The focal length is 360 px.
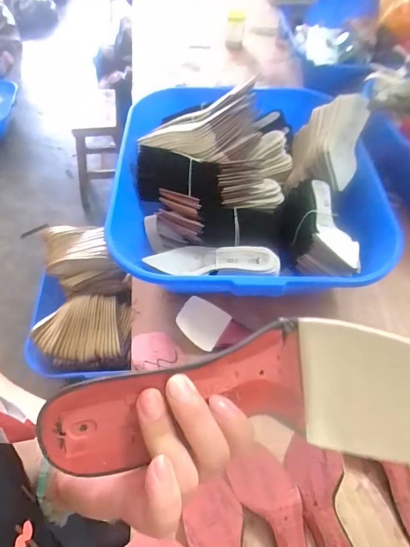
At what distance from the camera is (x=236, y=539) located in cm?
47.1

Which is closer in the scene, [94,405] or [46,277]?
[94,405]

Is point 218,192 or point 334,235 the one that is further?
point 218,192

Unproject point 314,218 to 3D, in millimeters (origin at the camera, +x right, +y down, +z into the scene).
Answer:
(197, -99, 655)

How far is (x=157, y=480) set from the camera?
166 millimetres

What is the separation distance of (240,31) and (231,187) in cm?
91.6

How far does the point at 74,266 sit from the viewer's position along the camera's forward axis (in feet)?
4.278

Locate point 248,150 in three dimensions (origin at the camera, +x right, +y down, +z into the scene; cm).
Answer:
(9.3, -26.1, 77.1)

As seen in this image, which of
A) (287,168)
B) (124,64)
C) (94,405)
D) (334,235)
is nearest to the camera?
(94,405)

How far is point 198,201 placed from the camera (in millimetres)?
683

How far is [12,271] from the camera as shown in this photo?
158.3cm

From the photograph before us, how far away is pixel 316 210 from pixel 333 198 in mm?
102

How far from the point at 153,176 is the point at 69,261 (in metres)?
0.700

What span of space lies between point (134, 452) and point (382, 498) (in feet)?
1.680

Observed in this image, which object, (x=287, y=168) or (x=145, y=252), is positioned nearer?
(x=145, y=252)

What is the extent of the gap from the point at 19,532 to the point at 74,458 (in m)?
0.044

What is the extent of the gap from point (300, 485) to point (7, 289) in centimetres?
148.2

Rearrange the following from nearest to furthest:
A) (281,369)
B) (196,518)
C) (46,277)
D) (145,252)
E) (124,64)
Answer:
(281,369) → (196,518) → (145,252) → (46,277) → (124,64)

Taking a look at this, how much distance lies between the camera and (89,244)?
132.9cm

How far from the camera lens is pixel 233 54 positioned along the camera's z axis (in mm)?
1286

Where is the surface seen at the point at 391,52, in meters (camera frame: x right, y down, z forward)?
(0.497, -0.589, 0.976)

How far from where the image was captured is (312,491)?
0.498 meters

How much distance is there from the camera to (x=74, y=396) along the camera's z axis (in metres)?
0.183
